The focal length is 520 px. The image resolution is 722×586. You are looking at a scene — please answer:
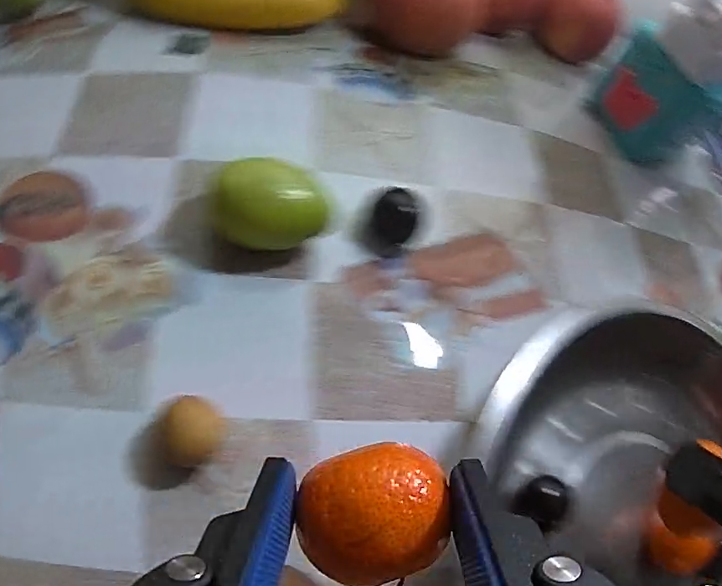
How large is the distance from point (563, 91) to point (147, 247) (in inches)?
12.36

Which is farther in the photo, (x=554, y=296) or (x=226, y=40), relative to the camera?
(x=226, y=40)

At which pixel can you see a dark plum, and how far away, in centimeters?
[395,221], 23.1 centimeters

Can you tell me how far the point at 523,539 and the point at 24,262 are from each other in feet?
0.731

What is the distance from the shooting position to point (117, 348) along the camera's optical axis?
0.193 m

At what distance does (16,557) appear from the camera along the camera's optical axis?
145 mm

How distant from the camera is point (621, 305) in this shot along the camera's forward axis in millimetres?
227

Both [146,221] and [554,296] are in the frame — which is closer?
[146,221]

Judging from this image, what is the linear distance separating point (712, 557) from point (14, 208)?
0.398m

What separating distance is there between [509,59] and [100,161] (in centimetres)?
29.4

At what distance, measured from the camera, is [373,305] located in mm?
231

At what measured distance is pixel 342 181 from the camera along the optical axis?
25.6cm

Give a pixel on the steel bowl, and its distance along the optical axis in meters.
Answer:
(600, 346), 0.232 meters

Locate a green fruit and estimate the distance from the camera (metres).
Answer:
(270, 204), 0.203 metres

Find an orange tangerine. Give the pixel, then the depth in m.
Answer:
(370, 522), 0.101 m

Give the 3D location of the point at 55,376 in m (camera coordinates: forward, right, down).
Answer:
(0.181, -0.124, 0.032)

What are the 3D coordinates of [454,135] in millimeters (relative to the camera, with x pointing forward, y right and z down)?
(292, 55, -94)

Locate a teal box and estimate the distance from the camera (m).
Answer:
(651, 104), 0.301 m

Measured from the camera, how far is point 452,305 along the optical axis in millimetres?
241

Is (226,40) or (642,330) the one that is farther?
(226,40)

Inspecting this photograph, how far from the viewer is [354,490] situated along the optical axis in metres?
0.105

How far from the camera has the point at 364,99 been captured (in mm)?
286
